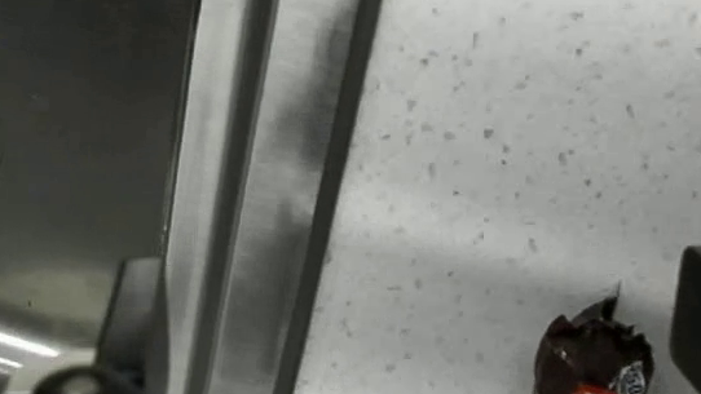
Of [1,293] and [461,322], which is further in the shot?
[1,293]

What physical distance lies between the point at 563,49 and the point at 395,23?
0.046 m

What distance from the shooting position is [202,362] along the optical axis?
31.9 centimetres

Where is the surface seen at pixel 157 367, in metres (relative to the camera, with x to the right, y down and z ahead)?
(-0.028, 0.025, 0.134)

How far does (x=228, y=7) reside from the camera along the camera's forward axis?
0.276m

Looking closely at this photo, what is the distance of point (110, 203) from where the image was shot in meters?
0.397

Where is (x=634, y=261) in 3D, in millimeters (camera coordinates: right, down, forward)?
(82, 19, 288)

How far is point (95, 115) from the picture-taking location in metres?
0.377

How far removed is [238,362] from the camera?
31.6 cm

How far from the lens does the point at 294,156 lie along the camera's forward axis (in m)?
0.287

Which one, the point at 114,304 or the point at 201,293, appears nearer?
the point at 114,304

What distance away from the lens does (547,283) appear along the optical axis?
0.967ft

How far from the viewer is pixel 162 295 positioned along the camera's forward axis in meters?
0.143

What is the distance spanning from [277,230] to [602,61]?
0.106 metres

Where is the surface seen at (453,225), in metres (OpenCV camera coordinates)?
(0.030, 0.009, 0.293)

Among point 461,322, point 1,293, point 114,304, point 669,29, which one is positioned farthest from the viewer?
point 1,293

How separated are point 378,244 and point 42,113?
170mm

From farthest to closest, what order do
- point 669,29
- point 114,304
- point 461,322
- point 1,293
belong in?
point 1,293, point 461,322, point 669,29, point 114,304

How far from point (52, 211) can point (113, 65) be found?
8.6 centimetres

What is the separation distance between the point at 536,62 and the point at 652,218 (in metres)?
0.057

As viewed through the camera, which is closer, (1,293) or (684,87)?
(684,87)

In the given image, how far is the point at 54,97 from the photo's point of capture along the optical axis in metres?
0.378

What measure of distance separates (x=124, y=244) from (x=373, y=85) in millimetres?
171
